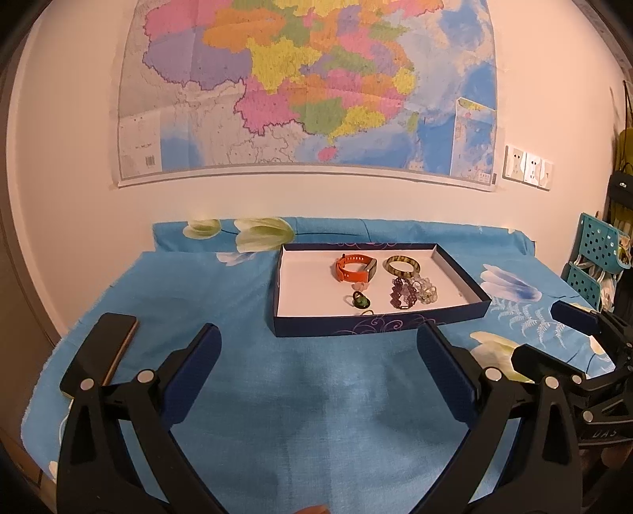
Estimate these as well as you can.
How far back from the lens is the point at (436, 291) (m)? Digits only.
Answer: 0.343
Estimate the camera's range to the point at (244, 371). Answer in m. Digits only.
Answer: 0.218
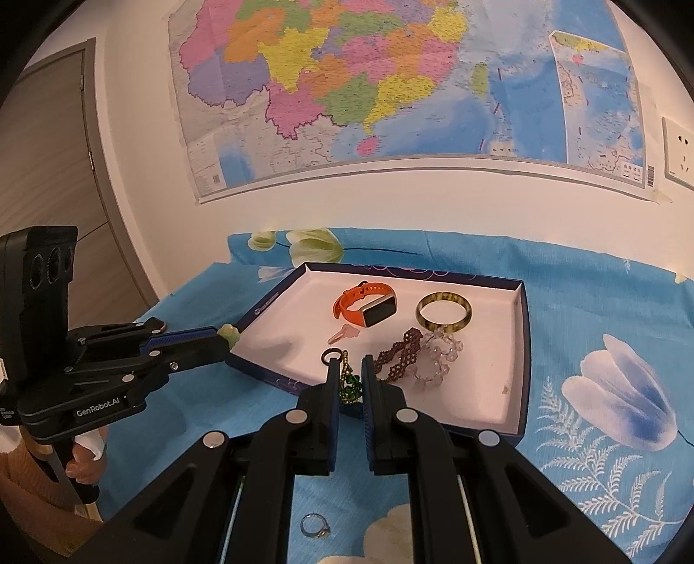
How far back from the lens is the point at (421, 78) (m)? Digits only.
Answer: 0.241
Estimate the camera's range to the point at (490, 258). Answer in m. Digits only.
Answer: 0.320
